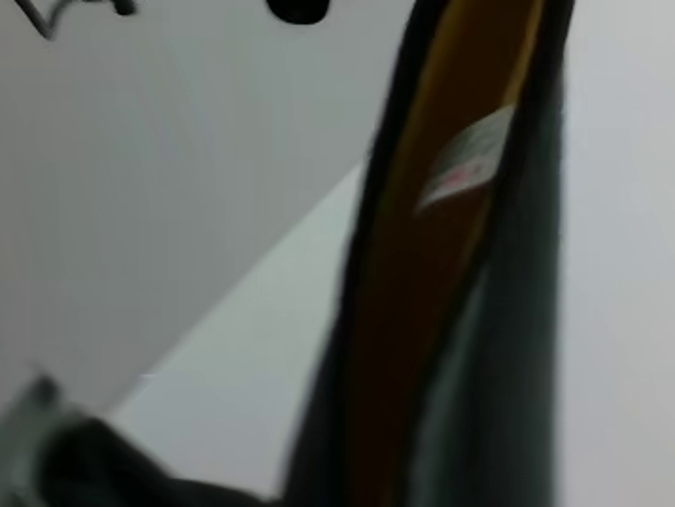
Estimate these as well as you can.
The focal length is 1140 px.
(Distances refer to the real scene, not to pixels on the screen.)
Query: What's the straight distance from the spot at (195, 89) over to the spot at (664, 288)?
Result: about 0.316 meters
Query: How far is the spot at (617, 52) from me, looking through this camera?
Result: about 0.810 meters
Query: Checking: how far is the spot at (23, 324) from the spot at (617, 52)?
Result: about 0.443 meters
Query: Looking at this photo, what's the depth of the spot at (314, 104)?
Result: about 0.808 meters
Query: What's the depth of the spot at (664, 288) in this frame?
Result: about 0.688 meters
Query: How far off is the spot at (384, 19) from whoever took this picture?
Result: about 0.828 meters
Query: Camera distance of the spot at (23, 324)?
Result: about 0.708 meters
